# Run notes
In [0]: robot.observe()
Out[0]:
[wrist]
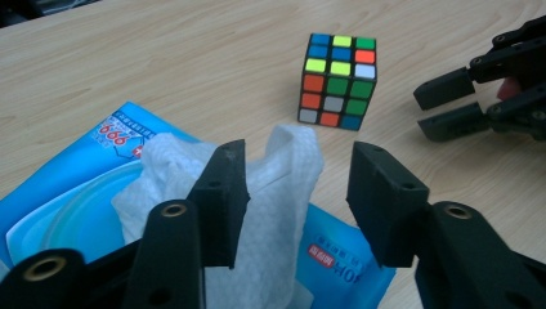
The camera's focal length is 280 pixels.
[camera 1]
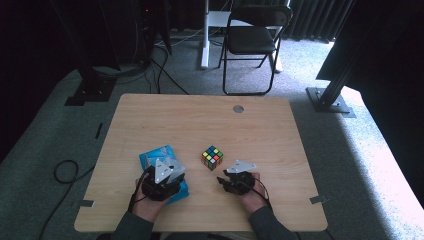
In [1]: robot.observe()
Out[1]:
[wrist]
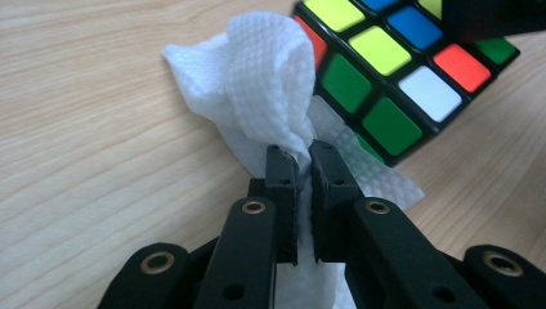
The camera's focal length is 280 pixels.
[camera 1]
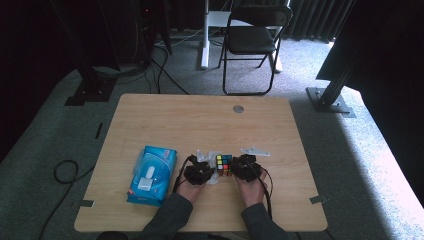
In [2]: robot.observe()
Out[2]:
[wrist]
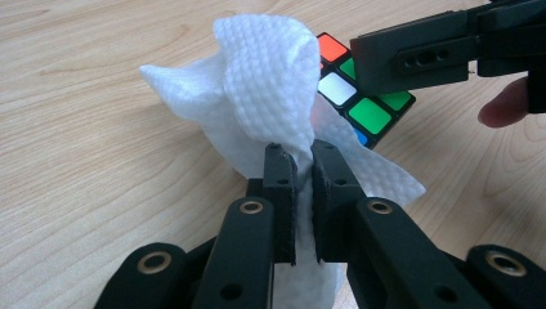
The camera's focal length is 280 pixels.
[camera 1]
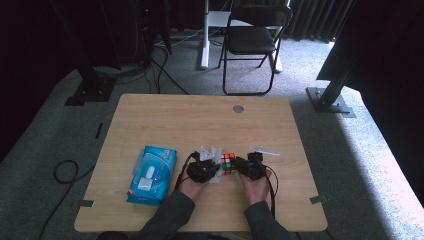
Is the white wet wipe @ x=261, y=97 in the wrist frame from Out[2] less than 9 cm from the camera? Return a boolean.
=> true
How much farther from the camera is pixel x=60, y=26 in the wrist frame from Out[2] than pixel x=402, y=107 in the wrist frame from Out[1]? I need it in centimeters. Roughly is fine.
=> 11
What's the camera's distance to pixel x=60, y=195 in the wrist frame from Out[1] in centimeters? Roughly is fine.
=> 10
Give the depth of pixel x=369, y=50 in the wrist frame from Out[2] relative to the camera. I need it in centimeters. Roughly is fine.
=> 11
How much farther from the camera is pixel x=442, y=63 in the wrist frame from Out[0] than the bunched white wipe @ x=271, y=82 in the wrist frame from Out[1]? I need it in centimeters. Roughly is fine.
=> 23
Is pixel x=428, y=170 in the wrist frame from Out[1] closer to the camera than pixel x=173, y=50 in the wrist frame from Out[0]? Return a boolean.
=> true
